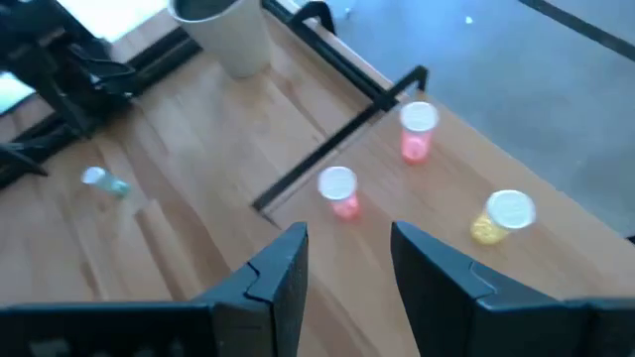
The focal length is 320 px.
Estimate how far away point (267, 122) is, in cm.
52.3
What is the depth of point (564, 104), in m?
1.314
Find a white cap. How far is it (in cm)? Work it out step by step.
Pixel: (338, 178)
Endpoints: (318, 183), (356, 183)
Apparent span = 356 - 318 = 38 px
True span: about 2.8 cm
Distance from the camera = focal length * true span / apparent span = 320 * 2.8 / 38 = 23.6 cm
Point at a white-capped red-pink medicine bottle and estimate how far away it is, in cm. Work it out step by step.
Pixel: (418, 114)
Endpoints: (402, 132), (432, 132)
Apparent span = 432 - 402 = 30 px
True span: about 2.3 cm
Distance from the camera = focal length * true span / apparent span = 320 * 2.3 / 30 = 24.5 cm
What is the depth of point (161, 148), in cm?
54.1
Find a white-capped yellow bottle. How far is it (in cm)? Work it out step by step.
Pixel: (508, 214)
Endpoints: (490, 196), (510, 232)
Apparent span = sqrt((510 - 490)^2 + (232 - 196)^2) = 41 px
True span: about 2.6 cm
Distance from the camera = focal length * true span / apparent span = 320 * 2.6 / 41 = 20.3 cm
